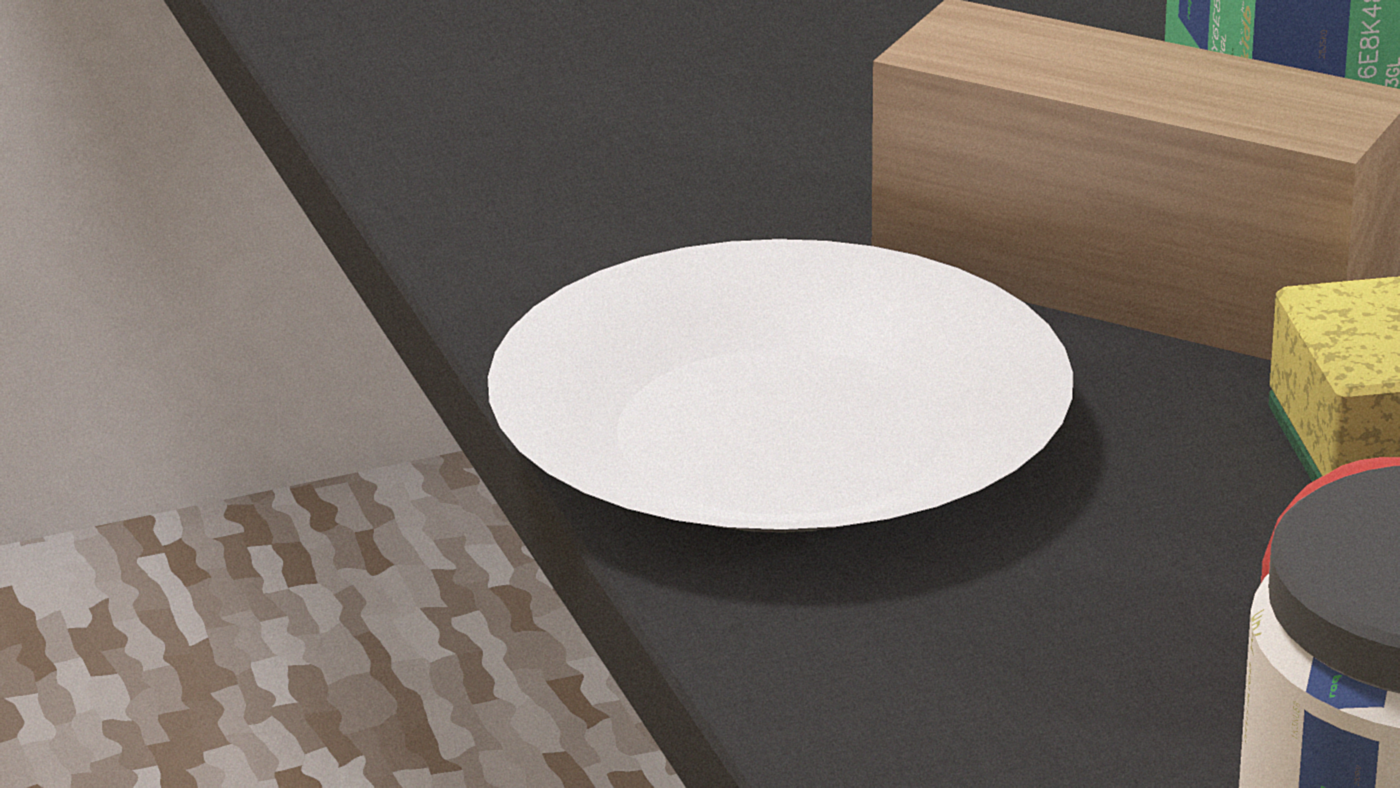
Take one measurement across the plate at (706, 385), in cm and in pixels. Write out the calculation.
Actual span ≈ 16.8 cm
Opposite edges: (489, 385), (1071, 385)
Span in pixels = 1071 − 489 = 582 px
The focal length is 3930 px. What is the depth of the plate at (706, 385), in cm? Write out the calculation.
Depth = focal length × actual span ÷ span in pixels = 3930 × 16.8 ÷ 582 = 113.4 cm
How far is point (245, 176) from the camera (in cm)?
233.5
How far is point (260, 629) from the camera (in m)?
2.306
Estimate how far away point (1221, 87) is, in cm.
118.7
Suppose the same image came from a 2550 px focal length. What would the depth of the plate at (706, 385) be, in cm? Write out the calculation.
Depth = focal length × actual span ÷ span in pixels = 2550 × 16.8 ÷ 582 = 73.6 cm
